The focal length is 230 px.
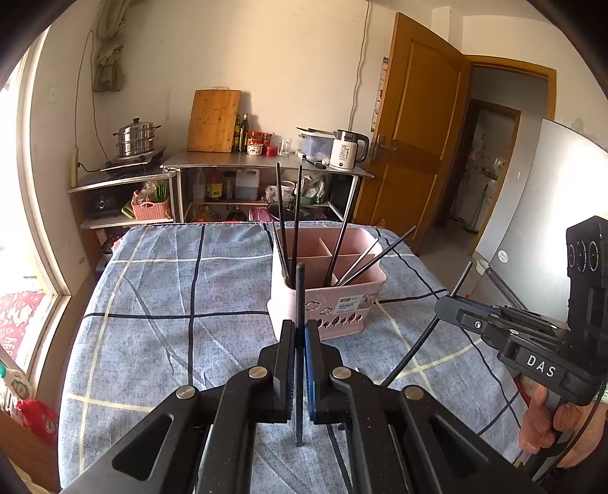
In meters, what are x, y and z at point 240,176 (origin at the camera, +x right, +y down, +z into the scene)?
(-0.400, -0.590, 1.431)

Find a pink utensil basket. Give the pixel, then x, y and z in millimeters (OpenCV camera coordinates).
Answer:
[334,300], at (44, 45, 301)

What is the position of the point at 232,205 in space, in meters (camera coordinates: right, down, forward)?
(-0.484, -0.431, 1.563)

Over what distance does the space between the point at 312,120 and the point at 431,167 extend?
96.7 centimetres

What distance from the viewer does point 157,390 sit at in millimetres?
226

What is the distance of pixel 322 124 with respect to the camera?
1456 mm

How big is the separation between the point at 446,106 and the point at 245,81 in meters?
1.437

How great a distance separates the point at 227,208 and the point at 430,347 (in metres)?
1.547

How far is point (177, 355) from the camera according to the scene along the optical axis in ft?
0.904

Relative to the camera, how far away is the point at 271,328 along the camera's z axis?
35.1 centimetres

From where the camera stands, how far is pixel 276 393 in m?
0.073

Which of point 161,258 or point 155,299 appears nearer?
point 155,299

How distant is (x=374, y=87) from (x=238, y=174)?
1.243m

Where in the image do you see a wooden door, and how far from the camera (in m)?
(414,125), 1.239 m

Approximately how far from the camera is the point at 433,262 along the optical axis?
2.070m

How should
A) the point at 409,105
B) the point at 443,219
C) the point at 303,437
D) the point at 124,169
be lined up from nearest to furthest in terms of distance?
1. the point at 303,437
2. the point at 124,169
3. the point at 409,105
4. the point at 443,219

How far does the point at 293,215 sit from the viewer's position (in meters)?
1.391

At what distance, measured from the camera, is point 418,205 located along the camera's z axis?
5.496ft

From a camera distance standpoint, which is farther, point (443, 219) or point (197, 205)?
point (443, 219)

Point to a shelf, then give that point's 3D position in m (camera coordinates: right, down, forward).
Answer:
[266, 163], at (-0.189, -0.555, 1.176)

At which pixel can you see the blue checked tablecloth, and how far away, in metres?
(160, 289), 0.364 metres
